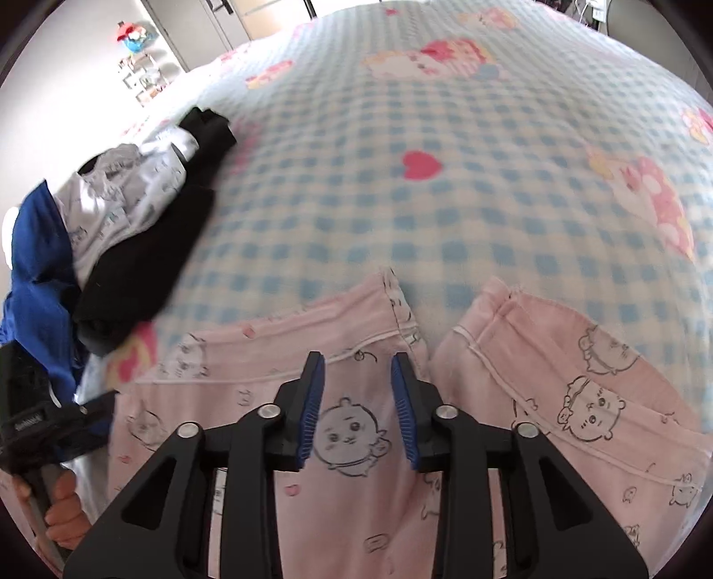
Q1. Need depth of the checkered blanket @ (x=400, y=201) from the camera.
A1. It's 18.5 centimetres away.

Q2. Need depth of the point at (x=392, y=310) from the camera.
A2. It's 13.8 centimetres away.

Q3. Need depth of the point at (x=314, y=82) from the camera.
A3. It's 33.0 centimetres away.

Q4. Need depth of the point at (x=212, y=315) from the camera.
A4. It's 18.3 centimetres away.

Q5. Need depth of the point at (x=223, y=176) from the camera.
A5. It's 27.8 centimetres away.

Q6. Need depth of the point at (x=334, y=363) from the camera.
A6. It's 13.4 centimetres away.

